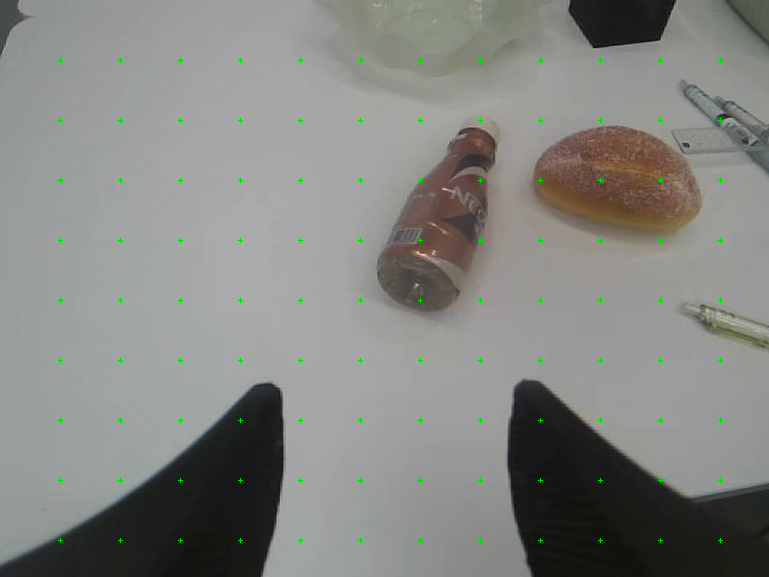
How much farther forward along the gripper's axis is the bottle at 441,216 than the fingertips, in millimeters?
267 millimeters from the fingertips.
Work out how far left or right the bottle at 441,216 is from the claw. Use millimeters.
For the bottle at 441,216: 32 millimeters to the right.
